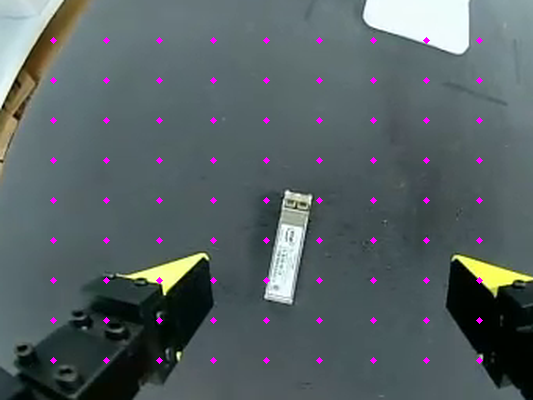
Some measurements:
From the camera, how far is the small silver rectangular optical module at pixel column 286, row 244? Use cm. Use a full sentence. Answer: The distance between the lens and the small silver rectangular optical module at pixel column 286, row 244 is 16.3 centimeters.
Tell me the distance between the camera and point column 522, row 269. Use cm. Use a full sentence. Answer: From the lens, point column 522, row 269 is about 15.6 centimeters away.
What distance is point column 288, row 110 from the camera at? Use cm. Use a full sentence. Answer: Point column 288, row 110 has a depth from the camera of 18.4 centimeters.
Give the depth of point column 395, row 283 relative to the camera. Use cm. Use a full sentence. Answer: Point column 395, row 283 lies at roughly 16.3 centimeters from the camera.
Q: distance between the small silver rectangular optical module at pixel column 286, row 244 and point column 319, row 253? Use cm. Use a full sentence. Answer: A straight line from the small silver rectangular optical module at pixel column 286, row 244 to point column 319, row 253 would be 1.9 centimeters long.
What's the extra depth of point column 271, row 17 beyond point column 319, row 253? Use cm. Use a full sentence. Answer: Along the optical axis, point column 271, row 17 lies beyond point column 319, row 253 by 2.9 centimeters.
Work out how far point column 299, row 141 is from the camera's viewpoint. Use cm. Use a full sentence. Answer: The photo places point column 299, row 141 at a depth of 18.1 centimeters.
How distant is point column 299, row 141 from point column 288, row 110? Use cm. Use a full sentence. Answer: The 3D distance between point column 288, row 110 and point column 299, row 141 comes to 2.0 centimeters.
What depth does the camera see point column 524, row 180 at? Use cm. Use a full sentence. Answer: By my estimate, point column 524, row 180 is 16.5 centimeters from the camera.
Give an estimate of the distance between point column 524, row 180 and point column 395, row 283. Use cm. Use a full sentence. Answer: The actual distance between point column 524, row 180 and point column 395, row 283 is close to 11.1 centimeters.
